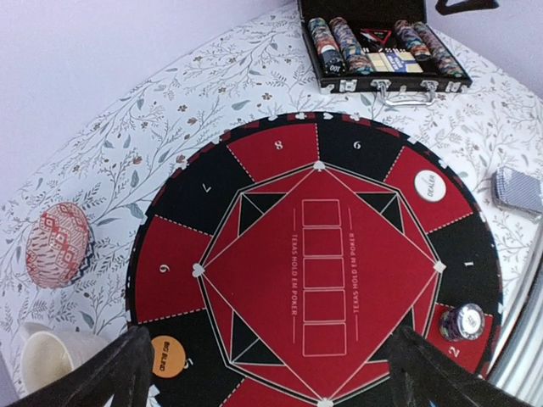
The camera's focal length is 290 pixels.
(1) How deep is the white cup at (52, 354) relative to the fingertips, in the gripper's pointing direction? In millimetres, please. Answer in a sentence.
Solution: The gripper's remaining advance to be level with the white cup at (52, 354) is 75mm.
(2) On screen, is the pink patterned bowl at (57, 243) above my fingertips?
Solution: Yes.
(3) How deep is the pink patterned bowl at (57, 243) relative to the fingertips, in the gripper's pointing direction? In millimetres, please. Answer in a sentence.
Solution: The gripper's remaining advance to be level with the pink patterned bowl at (57, 243) is 210mm.
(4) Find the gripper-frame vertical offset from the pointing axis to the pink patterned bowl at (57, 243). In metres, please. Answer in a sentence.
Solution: The up/down move of the end effector in its own frame that lines it up with the pink patterned bowl at (57, 243) is 0.112m down.
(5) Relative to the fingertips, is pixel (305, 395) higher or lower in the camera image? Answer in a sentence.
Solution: Pixel (305, 395) is lower in the camera image.
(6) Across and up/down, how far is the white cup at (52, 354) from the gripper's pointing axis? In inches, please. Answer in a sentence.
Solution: To line the gripper up with the white cup at (52, 354) in its own frame, it should move 10.0in to the left and 7.0in down.
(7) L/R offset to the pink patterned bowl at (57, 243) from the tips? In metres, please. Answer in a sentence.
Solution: The lateral shift required before the jaws line up with the pink patterned bowl at (57, 243) is 0.302m to the left.
